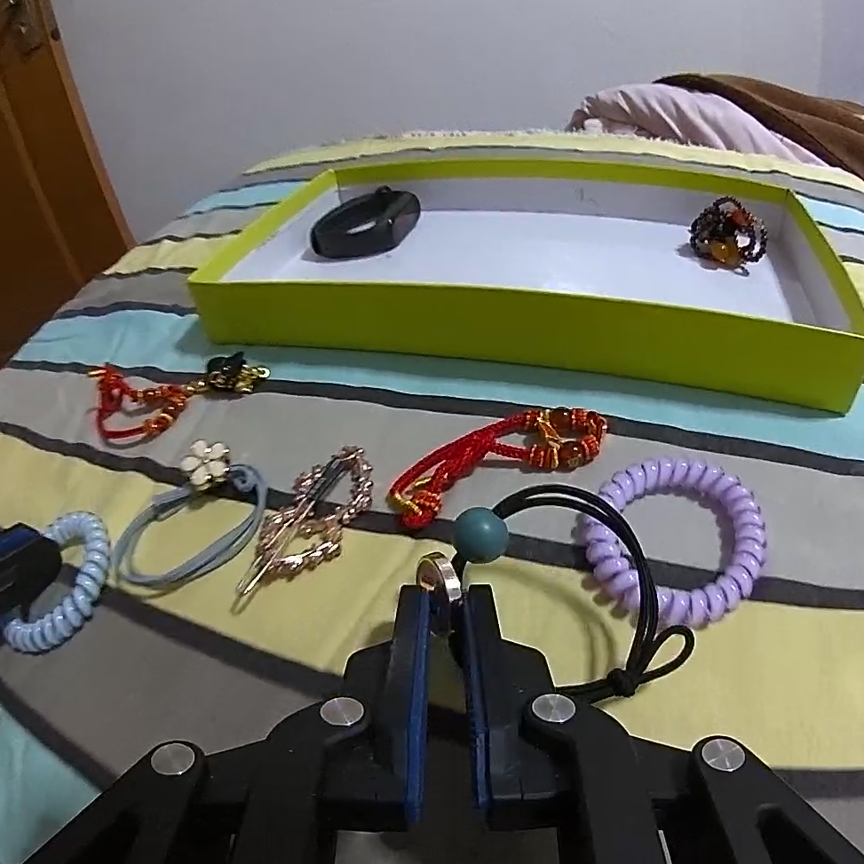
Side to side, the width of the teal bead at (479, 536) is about 1.3 cm.
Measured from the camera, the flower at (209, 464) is 16.8 cm away.
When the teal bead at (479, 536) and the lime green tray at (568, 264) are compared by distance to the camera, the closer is the teal bead.
